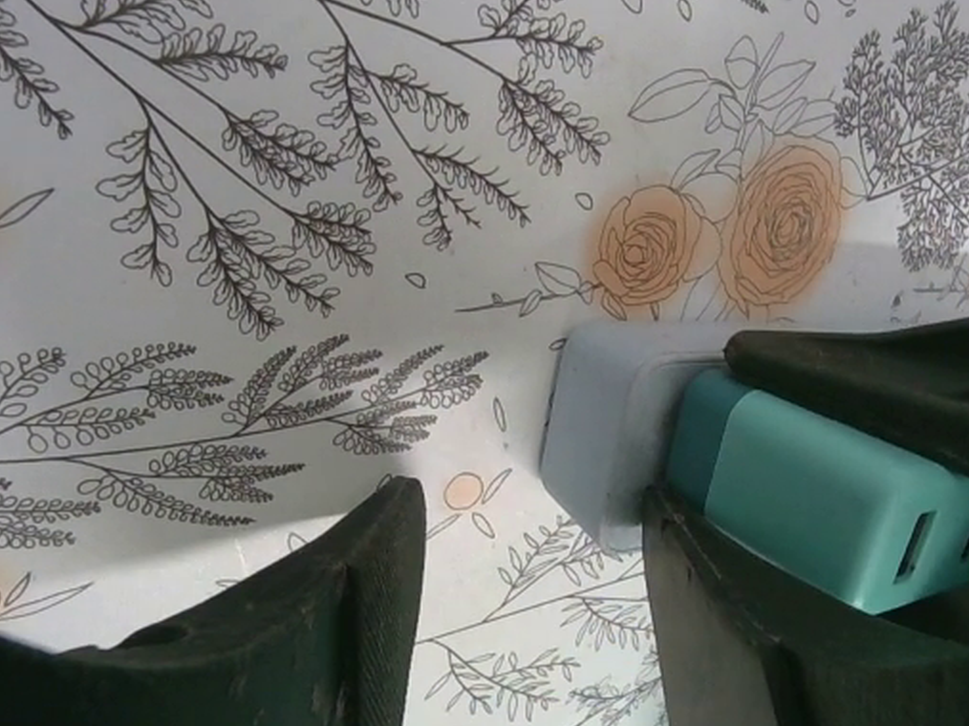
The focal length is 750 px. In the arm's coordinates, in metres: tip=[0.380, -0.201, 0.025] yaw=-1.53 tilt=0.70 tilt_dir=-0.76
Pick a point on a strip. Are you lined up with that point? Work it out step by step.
Strip: pixel (612, 421)
Going straight down, the gripper lands at: (490, 463)
Offset right in the image ≈ 0.014 m
Offset up in the image ≈ 0.016 m
Image right, in the arm's axes = (cos(yaw), sin(yaw)) = (cos(-1.53), sin(-1.53)) = (0.041, -0.999)
Image up, in the arm's axes = (-sin(yaw), cos(yaw)) = (0.999, 0.041)
Move = offset right * image right + offset up * image up = 0.014 * (0.041, -0.999) + 0.016 * (0.999, 0.041) = (0.017, -0.013) m
New position = tip + move = (0.380, -0.201) + (0.017, -0.013) = (0.397, -0.214) m
Length of the move = sqrt(0.017^2 + (-0.013)^2) = 0.021 m
Lined up (within 0.02 m)? 0.021 >= 0.02, so no
